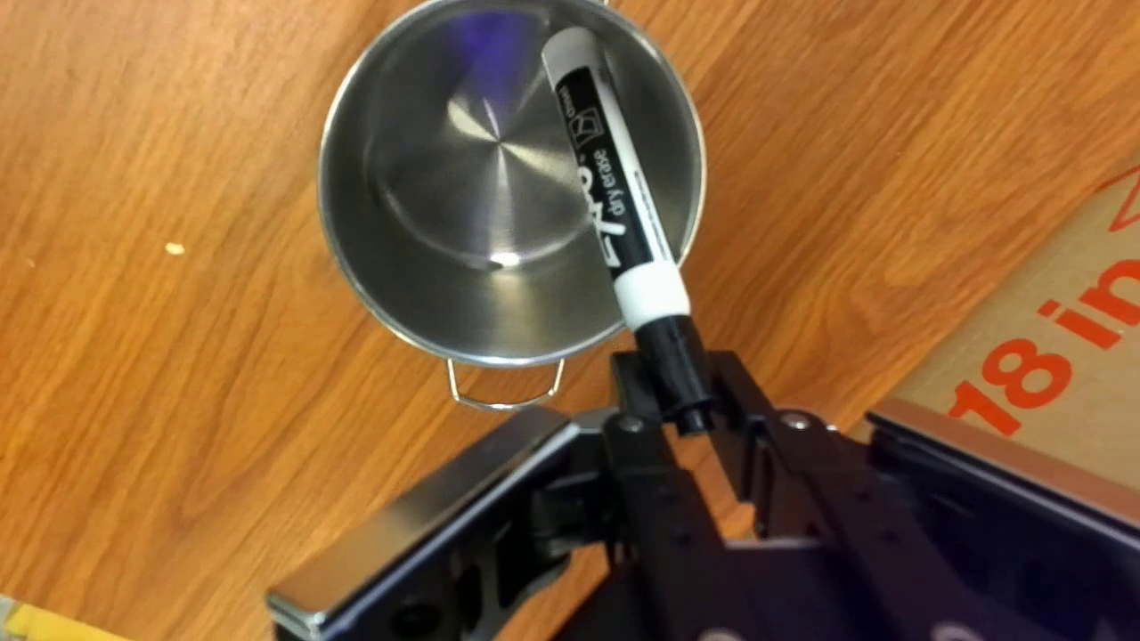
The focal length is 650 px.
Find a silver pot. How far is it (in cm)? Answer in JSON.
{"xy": [452, 207], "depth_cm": 22.5}
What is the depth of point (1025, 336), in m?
0.240
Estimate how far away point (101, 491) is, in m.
0.265
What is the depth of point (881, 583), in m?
0.077
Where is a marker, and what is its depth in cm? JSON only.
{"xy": [651, 292], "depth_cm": 15.6}
